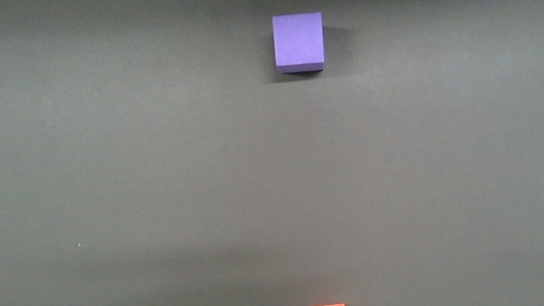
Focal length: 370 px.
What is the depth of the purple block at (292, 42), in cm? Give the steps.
Actual size ~ 5.9 cm
Edge pixels: (275, 44), (323, 41)
Apparent size = sqrt((323 - 275)**2 + (44 - 41)**2) = 48 px
Distance = focal length * actual size / apparent size = 370 * 5.9 / 48 = 45.5 cm
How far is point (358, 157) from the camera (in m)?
0.535
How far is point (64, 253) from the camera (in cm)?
58.1
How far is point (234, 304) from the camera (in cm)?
58.3
